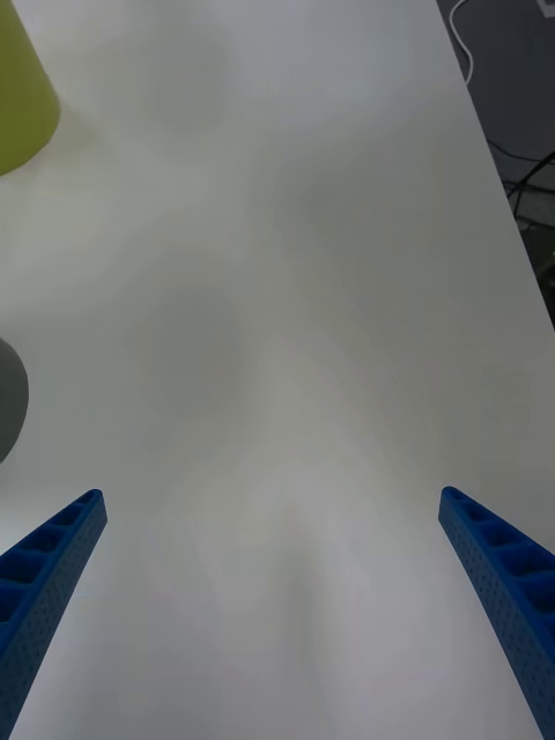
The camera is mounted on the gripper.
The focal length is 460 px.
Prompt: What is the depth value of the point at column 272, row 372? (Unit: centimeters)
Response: Approximately 36.4 centimeters.

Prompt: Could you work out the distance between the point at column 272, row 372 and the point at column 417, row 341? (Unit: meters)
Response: Approximately 0.119 meters.

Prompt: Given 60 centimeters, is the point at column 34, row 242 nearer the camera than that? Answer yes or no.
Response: Yes.

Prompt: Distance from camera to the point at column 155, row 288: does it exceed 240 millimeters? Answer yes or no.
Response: Yes.

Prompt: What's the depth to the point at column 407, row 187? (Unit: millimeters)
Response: Approximately 419 millimeters.

